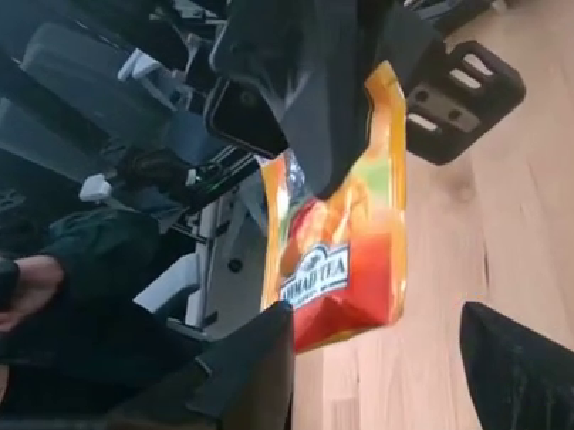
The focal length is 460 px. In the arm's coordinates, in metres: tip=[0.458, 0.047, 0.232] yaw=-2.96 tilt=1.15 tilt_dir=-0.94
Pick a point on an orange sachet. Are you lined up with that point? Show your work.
Orange sachet: pixel (336, 257)
Spot straight below the gripper: (383, 330)
Offset right in the picture ~ -0.012 m
Offset up in the picture ~ 0.024 m
Picture right, in the arm's axes = (cos(yaw), sin(yaw)) = (cos(-2.96), sin(-2.96)) = (-0.984, -0.181)
Picture up, in the arm's axes = (-sin(yaw), cos(yaw)) = (0.181, -0.984)
Move = offset right * picture right + offset up * picture up = -0.012 * (-0.984, -0.181) + 0.024 * (0.181, -0.984) = (0.016, -0.021) m
New position = tip + move = (0.458, 0.047) + (0.016, -0.021) = (0.474, 0.026) m
Length of the move = sqrt(0.016**2 + (-0.021)**2) = 0.026 m
Lined up (within 0.02 m)? 0.026 >= 0.02, so no
